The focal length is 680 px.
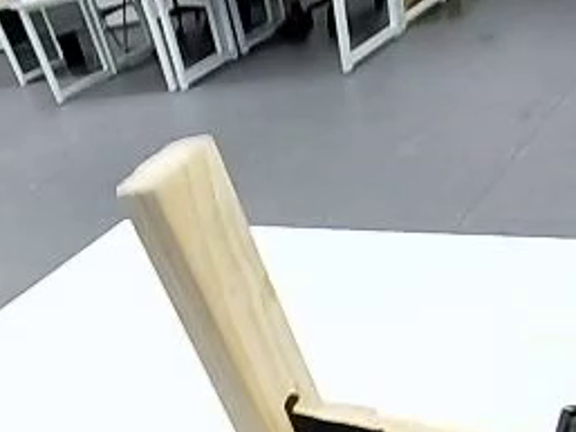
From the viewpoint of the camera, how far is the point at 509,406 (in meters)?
0.410

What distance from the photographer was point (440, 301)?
52.9 centimetres

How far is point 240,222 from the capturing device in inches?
9.03

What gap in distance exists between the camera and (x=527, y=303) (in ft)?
1.645

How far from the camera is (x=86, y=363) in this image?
573 millimetres

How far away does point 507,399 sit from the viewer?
16.41 inches

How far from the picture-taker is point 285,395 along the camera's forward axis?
0.239m

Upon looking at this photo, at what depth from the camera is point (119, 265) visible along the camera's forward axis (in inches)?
28.80

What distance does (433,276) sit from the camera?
561mm

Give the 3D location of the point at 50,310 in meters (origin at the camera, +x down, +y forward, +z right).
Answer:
(0.093, 0.678, -0.242)
